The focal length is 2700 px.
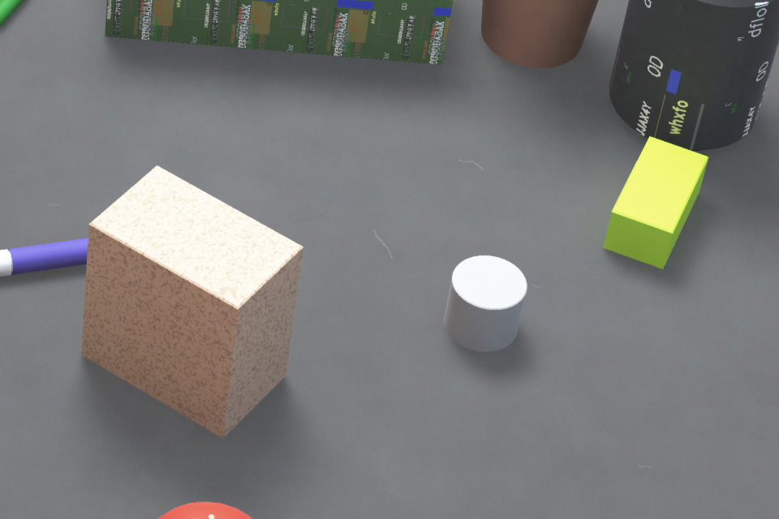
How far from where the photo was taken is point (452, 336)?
1.301m

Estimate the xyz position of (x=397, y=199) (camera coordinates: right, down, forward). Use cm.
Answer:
(0.4, -3.0, 136.7)

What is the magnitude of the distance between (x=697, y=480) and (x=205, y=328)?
0.797ft

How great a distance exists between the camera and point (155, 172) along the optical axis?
123.3cm

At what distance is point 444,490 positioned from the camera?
4.049ft

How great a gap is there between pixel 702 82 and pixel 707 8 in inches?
1.88

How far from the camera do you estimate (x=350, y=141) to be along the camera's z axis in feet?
4.574

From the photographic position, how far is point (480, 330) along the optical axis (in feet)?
4.226

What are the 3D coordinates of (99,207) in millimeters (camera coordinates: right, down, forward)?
(-144, -26, 1338)

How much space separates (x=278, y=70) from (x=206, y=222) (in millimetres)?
230

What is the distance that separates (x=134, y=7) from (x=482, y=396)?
0.980ft

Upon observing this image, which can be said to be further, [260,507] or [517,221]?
[517,221]

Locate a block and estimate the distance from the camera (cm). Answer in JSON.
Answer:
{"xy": [655, 203], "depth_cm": 134.9}

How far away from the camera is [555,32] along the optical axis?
143.3 centimetres

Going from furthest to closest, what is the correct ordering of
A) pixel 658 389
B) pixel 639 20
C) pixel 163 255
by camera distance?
1. pixel 639 20
2. pixel 658 389
3. pixel 163 255

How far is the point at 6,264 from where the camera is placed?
4.227 feet

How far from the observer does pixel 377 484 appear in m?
1.232

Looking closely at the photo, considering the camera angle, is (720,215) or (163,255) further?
(720,215)
